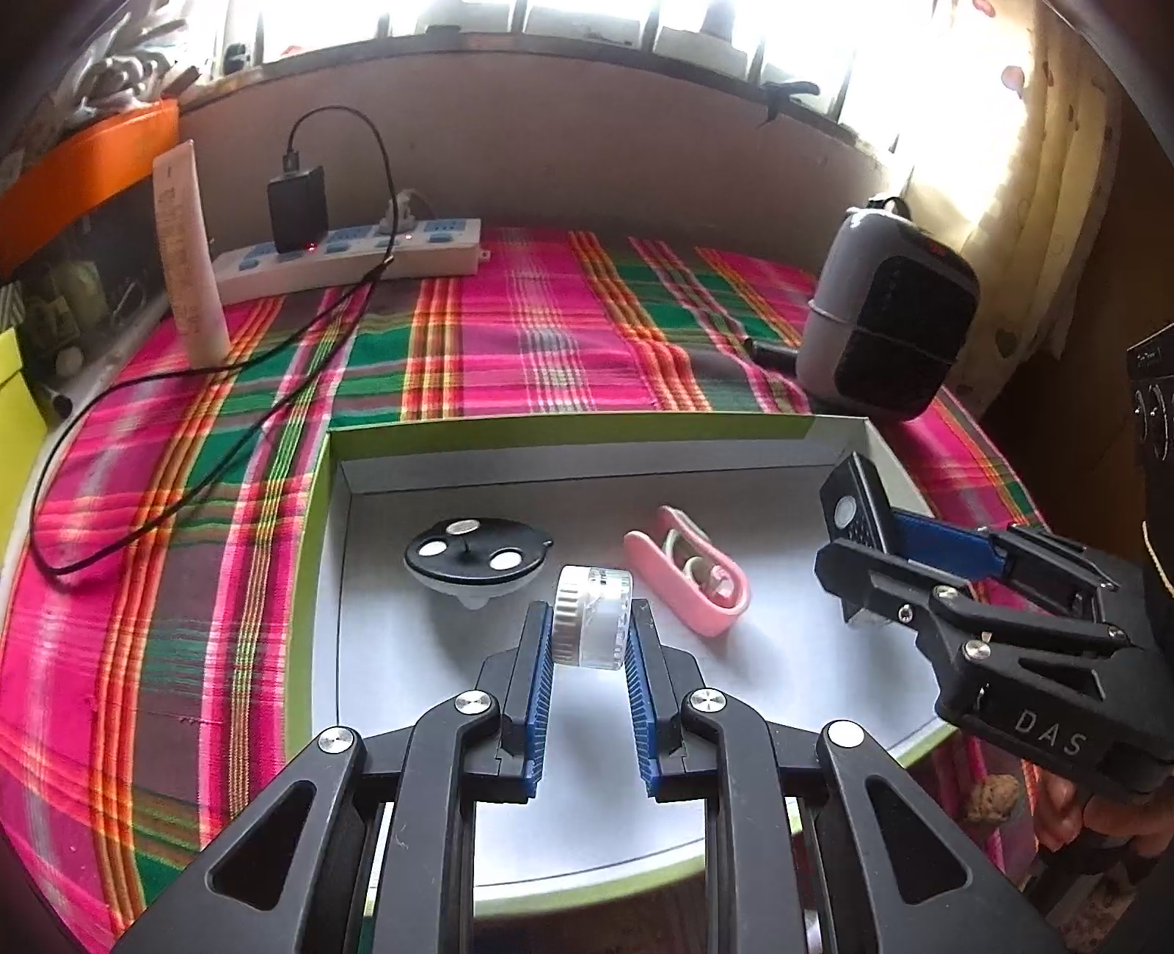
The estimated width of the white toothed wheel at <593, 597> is 0.019 m.
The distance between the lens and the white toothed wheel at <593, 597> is 0.108 m.
